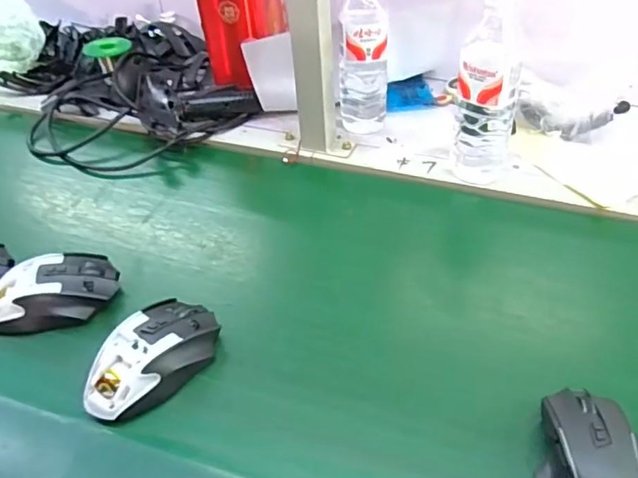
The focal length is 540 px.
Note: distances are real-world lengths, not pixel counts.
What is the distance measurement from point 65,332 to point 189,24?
2.112ft

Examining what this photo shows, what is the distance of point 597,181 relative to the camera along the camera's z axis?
644mm

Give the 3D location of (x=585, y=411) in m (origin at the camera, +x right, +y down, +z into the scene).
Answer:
(0.193, 0.125, 0.381)

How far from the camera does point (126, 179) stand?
70.3 cm

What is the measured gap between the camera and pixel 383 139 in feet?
2.425

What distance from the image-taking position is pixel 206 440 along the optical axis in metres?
0.423

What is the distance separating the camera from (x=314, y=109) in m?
0.671

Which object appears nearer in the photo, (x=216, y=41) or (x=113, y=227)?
(x=113, y=227)

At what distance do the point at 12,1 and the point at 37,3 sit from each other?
0.053 meters

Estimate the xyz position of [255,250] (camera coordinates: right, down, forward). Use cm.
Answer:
(-6.8, 1.1, 60.9)

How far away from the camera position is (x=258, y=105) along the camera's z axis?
77.9 centimetres

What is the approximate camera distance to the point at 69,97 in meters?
0.810

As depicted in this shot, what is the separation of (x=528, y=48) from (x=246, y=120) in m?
0.429

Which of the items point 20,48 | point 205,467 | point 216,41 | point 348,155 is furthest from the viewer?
point 20,48

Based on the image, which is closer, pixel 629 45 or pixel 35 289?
pixel 35 289

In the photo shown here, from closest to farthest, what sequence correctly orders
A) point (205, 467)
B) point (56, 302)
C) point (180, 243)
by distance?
point (205, 467) < point (56, 302) < point (180, 243)

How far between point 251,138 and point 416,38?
1.045 feet

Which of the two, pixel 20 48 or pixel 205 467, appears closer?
pixel 205 467

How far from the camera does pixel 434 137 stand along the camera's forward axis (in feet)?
2.375

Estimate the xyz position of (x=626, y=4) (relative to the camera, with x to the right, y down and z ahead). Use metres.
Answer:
(0.432, -0.330, 0.714)

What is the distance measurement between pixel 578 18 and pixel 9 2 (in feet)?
3.128

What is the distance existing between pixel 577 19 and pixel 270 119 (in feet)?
1.525

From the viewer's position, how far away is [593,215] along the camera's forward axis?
0.621m
